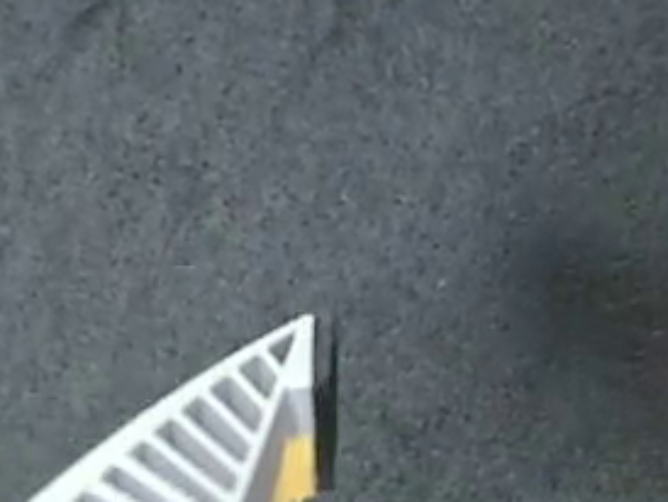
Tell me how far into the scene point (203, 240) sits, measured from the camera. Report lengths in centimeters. Approximately 16.5 centimeters.
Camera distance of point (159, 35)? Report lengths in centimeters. The camera is 16.0 centimeters from point (159, 35).
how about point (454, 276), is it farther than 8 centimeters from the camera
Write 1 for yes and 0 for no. 1
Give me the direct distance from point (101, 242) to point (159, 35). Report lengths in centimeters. Best guess: 3.2 centimeters.
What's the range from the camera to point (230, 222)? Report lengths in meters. Depth: 0.163 meters.
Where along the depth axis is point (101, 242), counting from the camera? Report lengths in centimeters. The camera is 16.8 centimeters from point (101, 242).
